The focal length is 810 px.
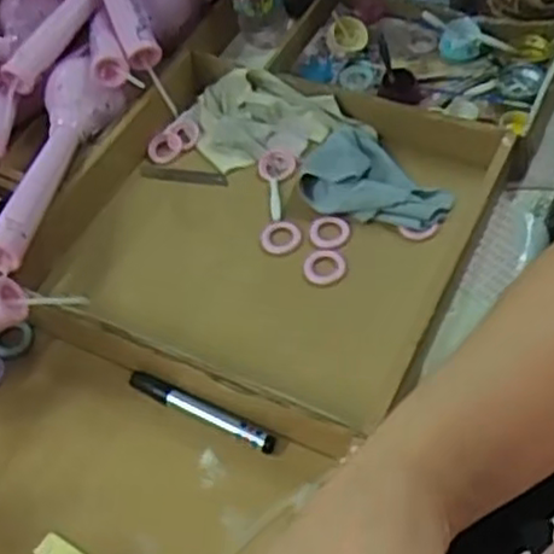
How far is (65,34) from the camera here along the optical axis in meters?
0.836

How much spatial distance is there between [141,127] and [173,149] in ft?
0.129

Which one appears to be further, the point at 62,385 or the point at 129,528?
the point at 62,385

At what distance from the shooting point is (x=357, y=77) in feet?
2.898

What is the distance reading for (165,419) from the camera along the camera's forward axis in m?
0.666

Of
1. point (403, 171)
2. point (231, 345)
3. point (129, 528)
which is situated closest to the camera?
point (129, 528)

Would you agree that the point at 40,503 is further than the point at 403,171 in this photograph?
No

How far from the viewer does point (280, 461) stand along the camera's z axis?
636 millimetres

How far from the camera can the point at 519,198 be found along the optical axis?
0.781m

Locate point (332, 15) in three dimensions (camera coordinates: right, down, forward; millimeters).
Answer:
(64, -300, 908)

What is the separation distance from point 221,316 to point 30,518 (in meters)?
0.218

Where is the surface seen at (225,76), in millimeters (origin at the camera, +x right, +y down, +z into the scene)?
(-55, -214, 852)

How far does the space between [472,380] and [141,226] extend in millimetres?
513

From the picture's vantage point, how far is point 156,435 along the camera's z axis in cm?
66.1

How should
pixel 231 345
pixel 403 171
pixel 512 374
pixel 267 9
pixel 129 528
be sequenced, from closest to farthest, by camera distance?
pixel 512 374
pixel 129 528
pixel 231 345
pixel 403 171
pixel 267 9

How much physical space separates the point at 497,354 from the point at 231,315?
0.423 meters

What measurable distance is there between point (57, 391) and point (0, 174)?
0.766 feet

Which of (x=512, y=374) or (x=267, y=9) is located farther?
(x=267, y=9)

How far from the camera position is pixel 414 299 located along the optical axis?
716 mm

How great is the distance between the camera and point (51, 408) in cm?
68.5

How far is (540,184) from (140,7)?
1.470 feet

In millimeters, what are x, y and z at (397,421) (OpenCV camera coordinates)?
(42, 50, 280)

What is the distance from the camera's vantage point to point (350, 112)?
0.820 meters
